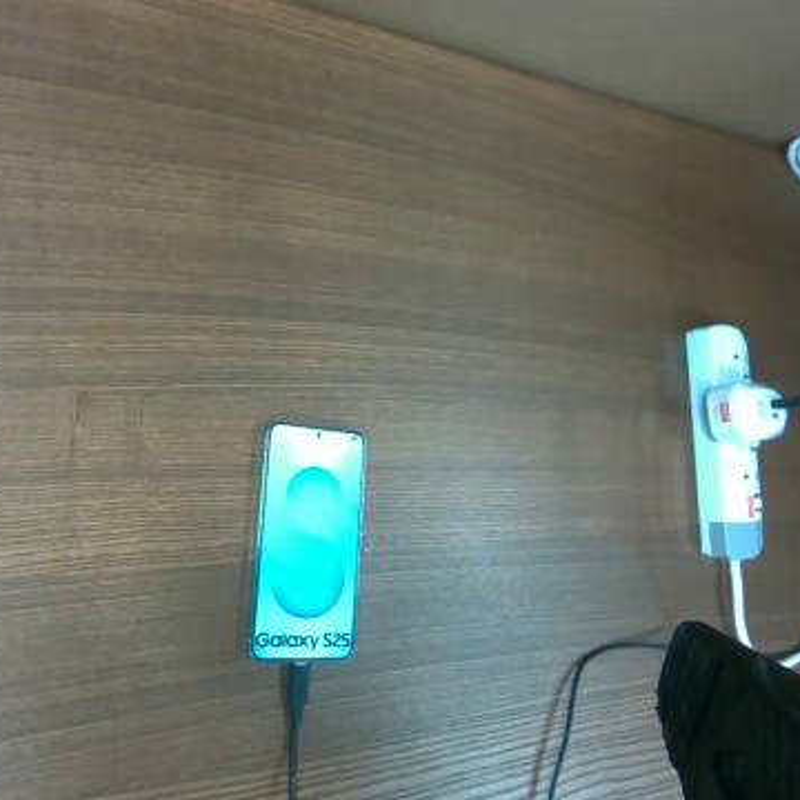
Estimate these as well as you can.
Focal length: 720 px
1. Relative to my fingertips, how far to the side is the phone near column 314, row 458, in m?
0.006 m left.
2. how far do the fingers have to go forward to get to the phone near column 314, row 458
Give it in m.
Around 0.329 m.
